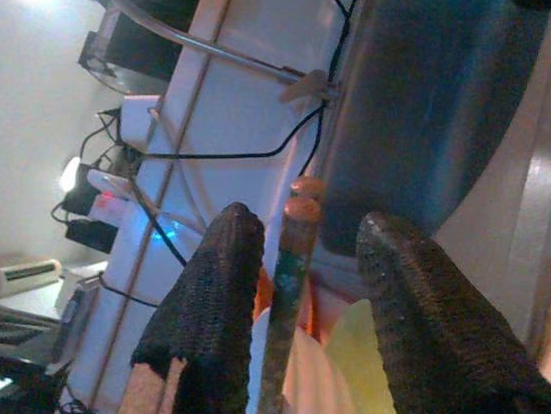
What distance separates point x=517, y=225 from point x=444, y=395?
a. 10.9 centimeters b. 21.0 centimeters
a
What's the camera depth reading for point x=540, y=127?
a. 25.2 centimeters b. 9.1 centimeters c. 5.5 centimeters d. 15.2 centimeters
d
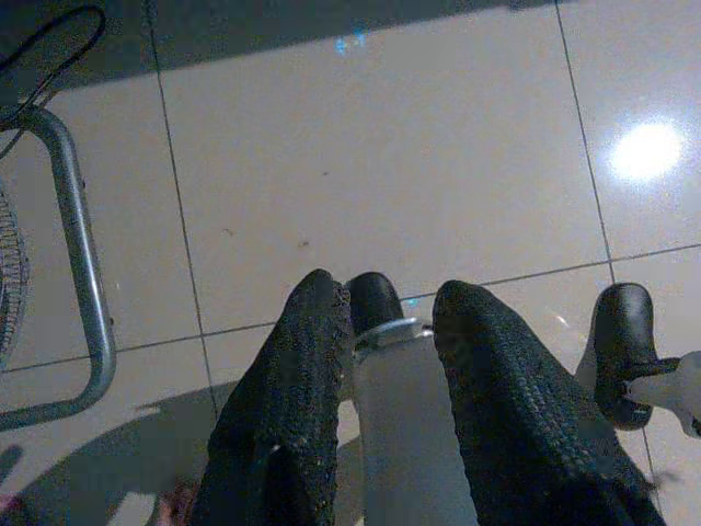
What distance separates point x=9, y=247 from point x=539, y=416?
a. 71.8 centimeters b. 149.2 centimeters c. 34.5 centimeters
a
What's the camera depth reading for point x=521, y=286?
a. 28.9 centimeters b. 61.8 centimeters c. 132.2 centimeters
b
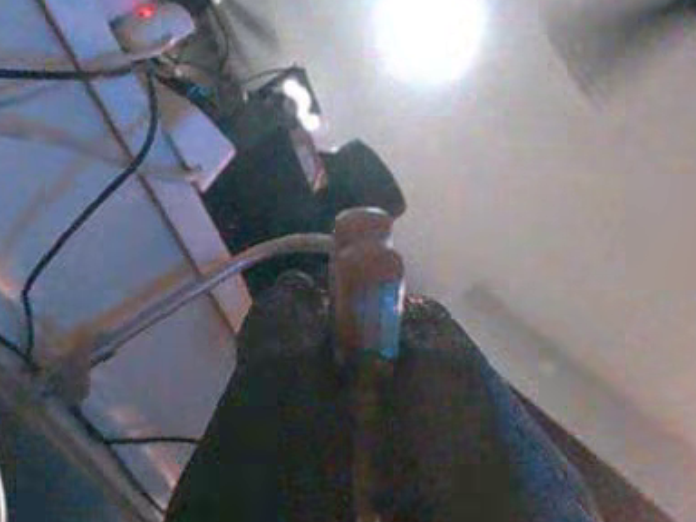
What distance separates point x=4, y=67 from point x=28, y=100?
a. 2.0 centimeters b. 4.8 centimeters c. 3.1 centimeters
c
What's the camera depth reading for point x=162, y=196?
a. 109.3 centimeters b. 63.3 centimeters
b
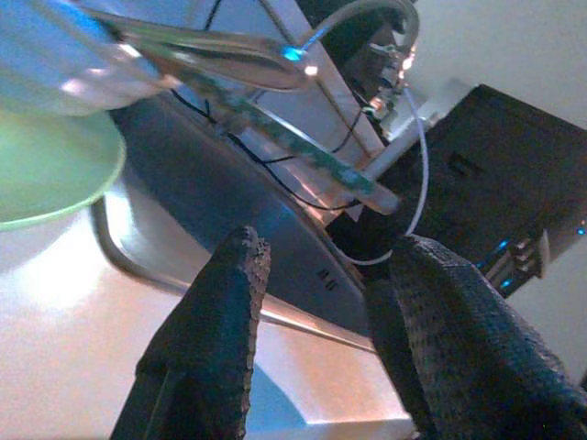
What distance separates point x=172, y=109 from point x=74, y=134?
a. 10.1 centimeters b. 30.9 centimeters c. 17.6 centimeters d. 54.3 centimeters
b
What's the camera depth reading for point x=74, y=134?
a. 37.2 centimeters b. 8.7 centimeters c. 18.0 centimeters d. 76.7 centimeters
c
